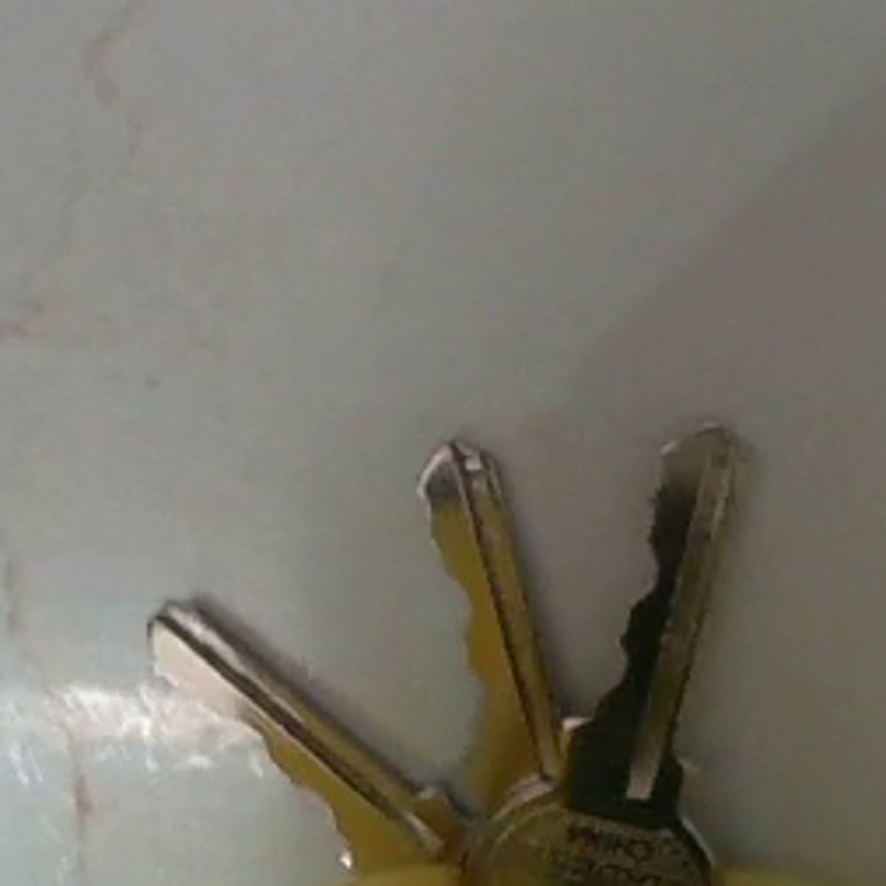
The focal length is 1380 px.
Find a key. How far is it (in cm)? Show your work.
Location: (397, 824)
Opposite edges: (151, 634), (437, 859)
Size in pixels = √((437 − 151)² + (859 − 634)²) = 364 px
Real size ≈ 2.4 cm
Distance from the camera = focal length × real size ÷ size in pixels = 1380 × 2.4 ÷ 364 = 9.1 cm
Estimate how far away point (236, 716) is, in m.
0.09
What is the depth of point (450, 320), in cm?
8.2
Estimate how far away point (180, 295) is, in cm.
8.4
